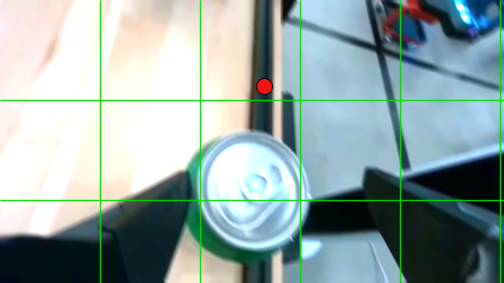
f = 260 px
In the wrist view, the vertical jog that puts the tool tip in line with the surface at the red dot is 0.5 inches up.
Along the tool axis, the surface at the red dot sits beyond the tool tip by 7.3 inches.
